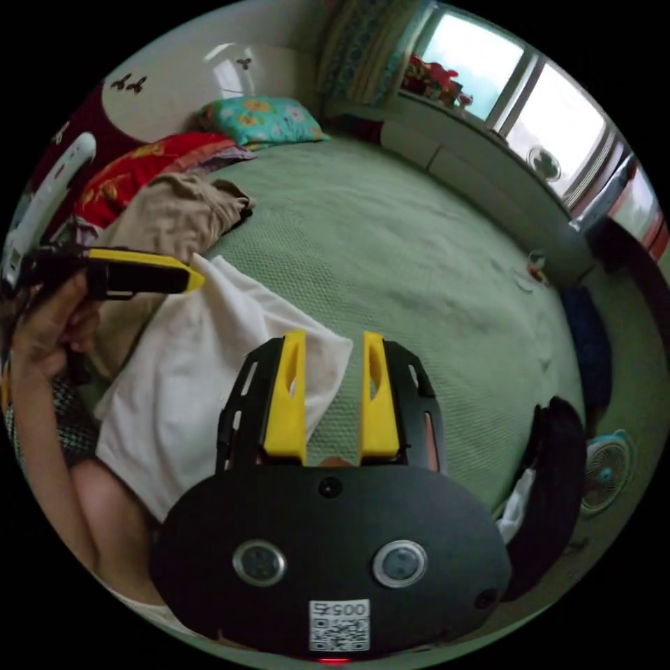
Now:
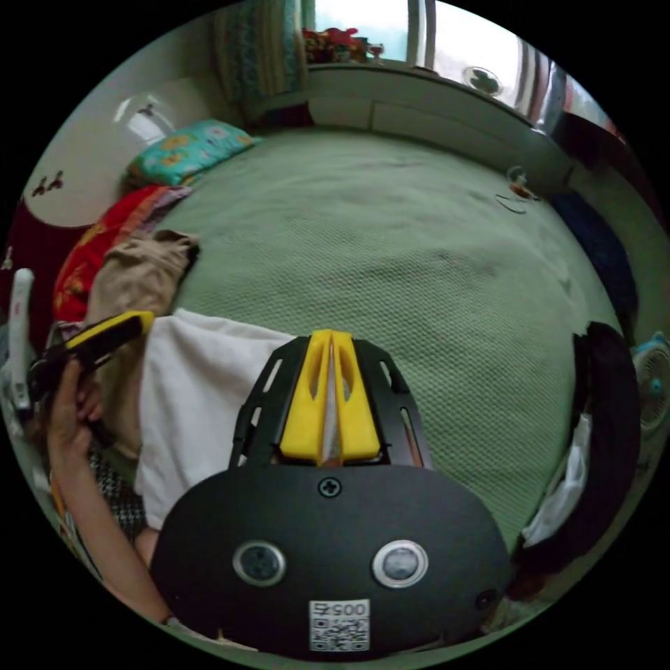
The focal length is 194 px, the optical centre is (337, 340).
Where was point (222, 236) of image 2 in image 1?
[274, 211]
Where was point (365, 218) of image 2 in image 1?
[399, 249]
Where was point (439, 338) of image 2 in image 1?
[427, 365]
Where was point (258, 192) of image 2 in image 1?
[315, 187]
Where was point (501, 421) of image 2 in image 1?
[458, 449]
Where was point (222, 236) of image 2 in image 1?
[273, 211]
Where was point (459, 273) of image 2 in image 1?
[458, 321]
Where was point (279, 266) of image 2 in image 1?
[318, 259]
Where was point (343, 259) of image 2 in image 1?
[372, 275]
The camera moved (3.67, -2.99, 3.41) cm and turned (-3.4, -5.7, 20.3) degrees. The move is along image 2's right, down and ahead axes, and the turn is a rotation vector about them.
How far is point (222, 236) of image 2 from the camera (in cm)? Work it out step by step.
In image 1: (273, 211)
Lens distortion: too large to triangulate
Depth by eye ≈ 31.1 cm
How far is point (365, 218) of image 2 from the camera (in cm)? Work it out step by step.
In image 1: (399, 249)
Lens distortion: too large to triangulate
Depth by eye ≈ 31.6 cm
